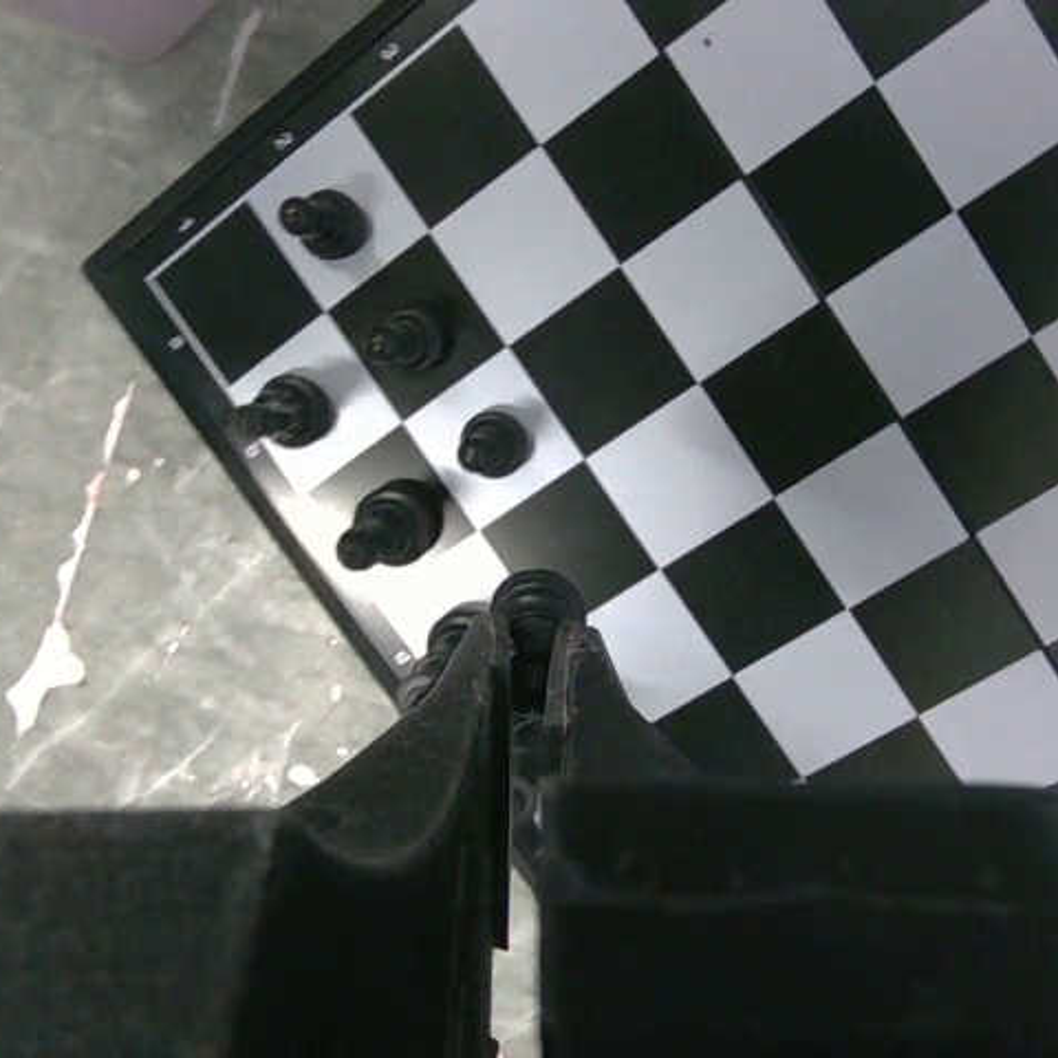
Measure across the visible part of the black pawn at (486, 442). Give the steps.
True span ≈ 1.6 cm
Opposite edges: (461, 436), (529, 453)
Span in the image = √((529 - 461)² + (453 - 436)²) = 70 px
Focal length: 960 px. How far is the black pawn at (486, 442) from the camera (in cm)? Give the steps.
Depth = focal length · true span / span in the image = 960 · 1.6 / 70 = 21.9 cm
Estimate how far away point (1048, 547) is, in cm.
21.4
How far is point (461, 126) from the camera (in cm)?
21.2
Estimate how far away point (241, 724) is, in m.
0.273
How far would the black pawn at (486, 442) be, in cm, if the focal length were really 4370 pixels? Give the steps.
Depth = focal length · true span / span in the image = 4370 · 1.6 / 70 = 99.9 cm
